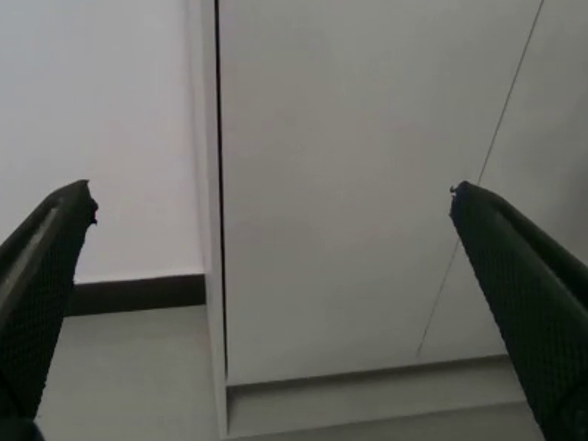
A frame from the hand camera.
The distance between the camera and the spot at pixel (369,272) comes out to 39.9cm.
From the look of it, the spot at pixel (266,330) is 41.0cm from the camera.
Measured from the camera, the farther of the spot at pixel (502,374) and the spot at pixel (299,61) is the spot at pixel (502,374).
